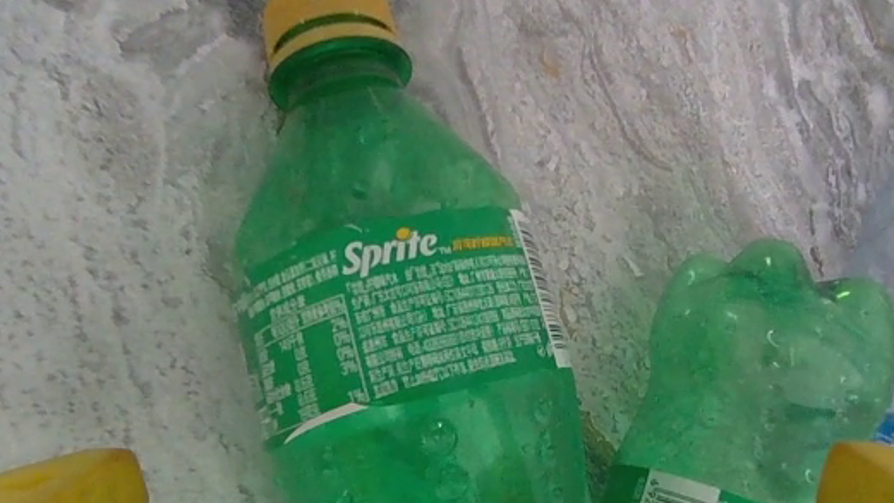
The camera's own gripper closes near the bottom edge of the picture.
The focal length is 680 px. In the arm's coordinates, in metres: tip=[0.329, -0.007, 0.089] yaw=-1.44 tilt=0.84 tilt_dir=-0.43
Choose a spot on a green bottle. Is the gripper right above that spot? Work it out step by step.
Green bottle: at (409, 385)
Where the gripper would land: (428, 473)
Gap right in the picture ≈ -0.005 m
Gap up in the picture ≈ 0.014 m
Picture right, in the arm's axes = (cos(yaw), sin(yaw)) = (cos(-1.44), sin(-1.44)) = (0.130, -0.991)
Picture up, in the arm's axes = (-sin(yaw), cos(yaw)) = (0.991, 0.130)
Move = gap right * picture right + gap up * picture up = -0.005 * (0.130, -0.991) + 0.014 * (0.991, 0.130) = (0.013, 0.007) m
New position = tip + move = (0.329, -0.007) + (0.013, 0.007) = (0.342, 0.000) m
Length of the move = sqrt(0.013^2 + 0.007^2) = 0.015 m
Lined up (within 0.02 m)? 0.015 < 0.02, so yes
